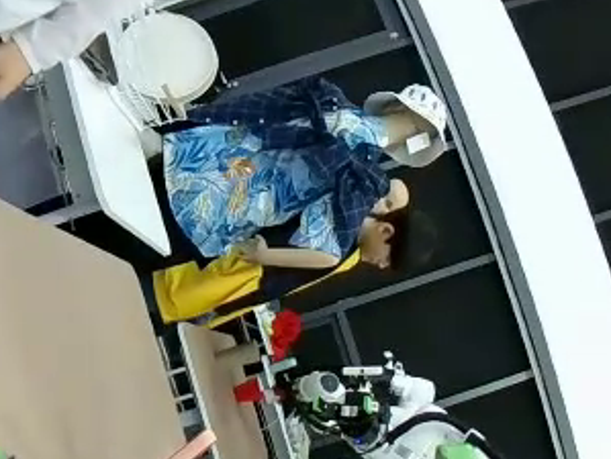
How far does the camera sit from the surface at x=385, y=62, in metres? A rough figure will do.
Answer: The surface at x=385, y=62 appears at a camera distance of 5.08 metres.
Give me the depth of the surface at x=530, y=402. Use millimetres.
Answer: The surface at x=530, y=402 has a depth from the camera of 4678 millimetres.
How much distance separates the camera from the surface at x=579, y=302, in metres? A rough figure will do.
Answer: Measured from the camera, the surface at x=579, y=302 is 4.41 metres away.
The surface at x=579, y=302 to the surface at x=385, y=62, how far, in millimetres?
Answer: Taking depth into account, the surface at x=579, y=302 and the surface at x=385, y=62 are 2079 millimetres apart.
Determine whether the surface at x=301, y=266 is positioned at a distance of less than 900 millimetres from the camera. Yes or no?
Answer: no
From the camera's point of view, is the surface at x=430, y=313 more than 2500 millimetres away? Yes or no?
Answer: yes
